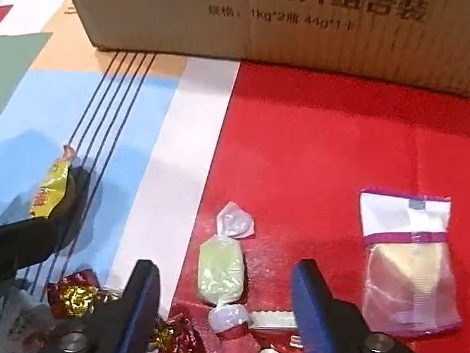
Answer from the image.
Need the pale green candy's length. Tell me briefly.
The longest visible dimension of the pale green candy is 2.7 cm.
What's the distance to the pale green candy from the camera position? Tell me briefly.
Measured from the camera, the pale green candy is 14.6 cm away.
